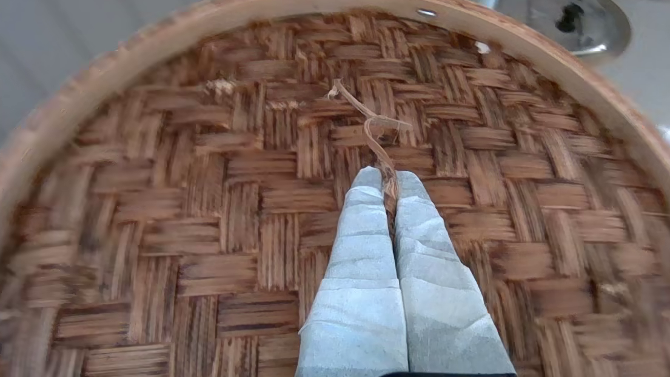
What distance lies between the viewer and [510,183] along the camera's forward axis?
0.167 meters

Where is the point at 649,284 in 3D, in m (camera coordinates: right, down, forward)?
(0.121, 0.037, 0.143)

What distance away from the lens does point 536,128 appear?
179 mm

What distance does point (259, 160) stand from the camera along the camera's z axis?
0.171 meters

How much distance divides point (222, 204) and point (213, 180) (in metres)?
0.013

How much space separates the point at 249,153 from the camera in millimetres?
173

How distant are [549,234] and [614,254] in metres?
0.025

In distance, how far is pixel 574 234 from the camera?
6.08 inches

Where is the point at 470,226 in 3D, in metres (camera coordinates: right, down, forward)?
(0.055, 0.016, 0.157)

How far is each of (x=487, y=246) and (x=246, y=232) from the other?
3.76 inches

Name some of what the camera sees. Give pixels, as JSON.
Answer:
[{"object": "lid", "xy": [205, 216]}, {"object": "thin bamboo strip handle", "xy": [378, 150]}]

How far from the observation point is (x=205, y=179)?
16.6cm

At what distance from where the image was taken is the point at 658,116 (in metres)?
0.621

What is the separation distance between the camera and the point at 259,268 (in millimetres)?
146
